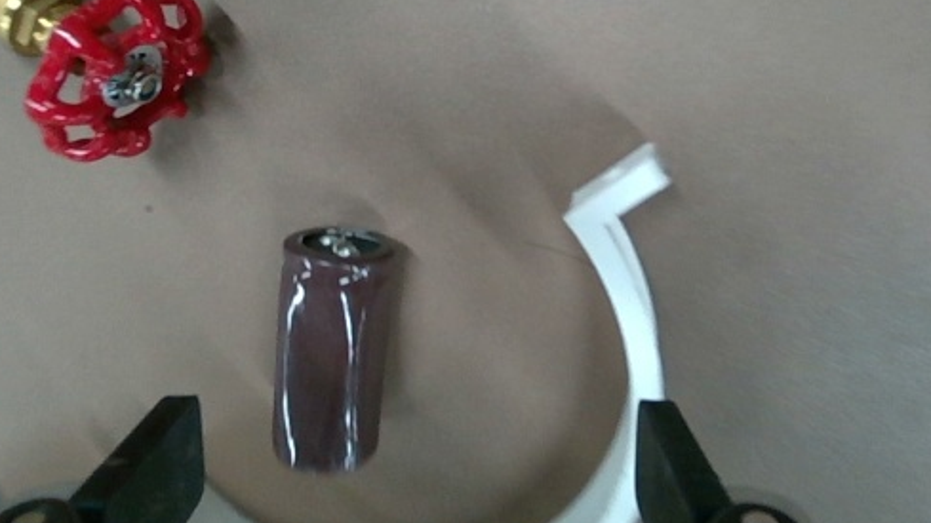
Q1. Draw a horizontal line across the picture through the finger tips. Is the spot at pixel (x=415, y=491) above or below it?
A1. Below.

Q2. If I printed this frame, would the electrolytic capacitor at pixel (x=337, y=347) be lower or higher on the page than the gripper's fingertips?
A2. Higher.

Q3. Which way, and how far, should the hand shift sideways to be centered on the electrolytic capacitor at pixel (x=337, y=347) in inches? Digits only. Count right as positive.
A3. -0.9

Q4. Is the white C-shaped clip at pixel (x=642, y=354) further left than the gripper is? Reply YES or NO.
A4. NO.

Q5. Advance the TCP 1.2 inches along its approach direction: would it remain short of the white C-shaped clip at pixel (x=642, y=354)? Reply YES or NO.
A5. NO.

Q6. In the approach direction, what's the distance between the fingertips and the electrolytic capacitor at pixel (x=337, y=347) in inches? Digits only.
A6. 1.2

